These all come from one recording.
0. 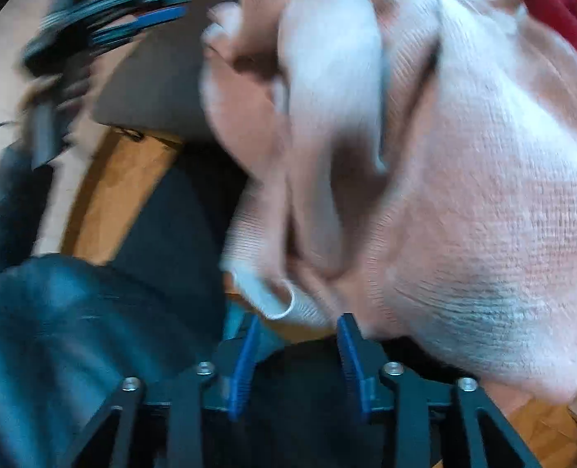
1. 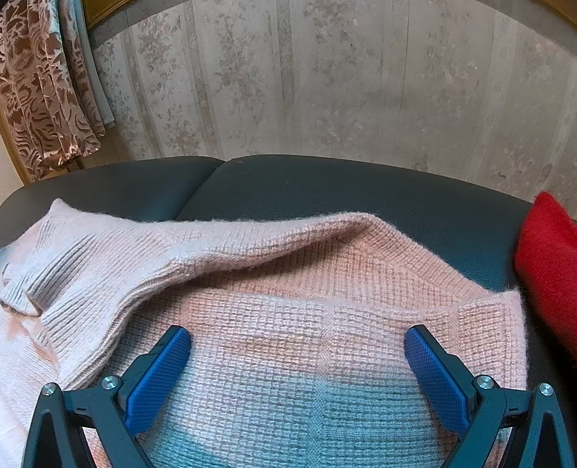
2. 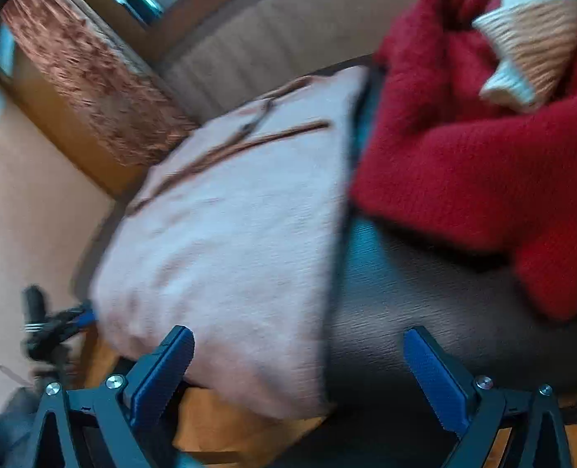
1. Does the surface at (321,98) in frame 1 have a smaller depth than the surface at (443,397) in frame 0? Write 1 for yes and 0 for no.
0
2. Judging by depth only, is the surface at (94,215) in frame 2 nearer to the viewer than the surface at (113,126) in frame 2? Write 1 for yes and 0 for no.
0
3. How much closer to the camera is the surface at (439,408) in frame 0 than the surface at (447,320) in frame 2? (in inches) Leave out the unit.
1.9
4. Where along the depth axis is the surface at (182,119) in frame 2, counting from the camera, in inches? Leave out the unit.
32.1
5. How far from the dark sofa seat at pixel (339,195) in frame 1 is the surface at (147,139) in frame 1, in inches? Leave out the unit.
21.4
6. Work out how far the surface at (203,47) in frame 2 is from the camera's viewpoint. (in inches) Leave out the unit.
26.0
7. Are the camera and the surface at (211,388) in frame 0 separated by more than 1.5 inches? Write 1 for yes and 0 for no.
1
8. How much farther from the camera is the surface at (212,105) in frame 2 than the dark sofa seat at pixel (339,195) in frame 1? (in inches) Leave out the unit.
27.1
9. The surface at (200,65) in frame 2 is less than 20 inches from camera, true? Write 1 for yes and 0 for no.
0
